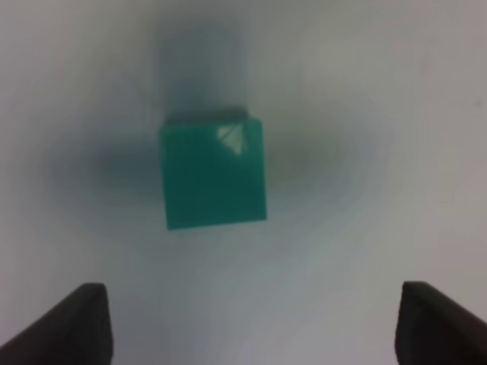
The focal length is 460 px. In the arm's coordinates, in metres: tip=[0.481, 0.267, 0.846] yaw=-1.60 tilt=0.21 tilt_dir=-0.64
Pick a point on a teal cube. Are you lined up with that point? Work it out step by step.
Teal cube: pixel (213, 172)
Where the gripper would land: (237, 230)
Gap right in the picture ≈ -0.009 m
Gap up in the picture ≈ 0.024 m
Picture right, in the arm's axes = (cos(yaw), sin(yaw)) = (cos(-1.60), sin(-1.60)) = (-0.029, -1.000)
Picture up, in the arm's axes = (-sin(yaw), cos(yaw)) = (1.000, -0.029)
Move = gap right × picture right + gap up × picture up = -0.009 × (-0.029, -1.000) + 0.024 × (1.000, -0.029) = (0.024, 0.008) m
New position = tip + move = (0.481, 0.267) + (0.024, 0.008) = (0.505, 0.275) m
Length of the move = √(0.024² + 0.008²) = 0.025 m
Lined up (within 0.02 m)? 0.025 ≥ 0.02, so no
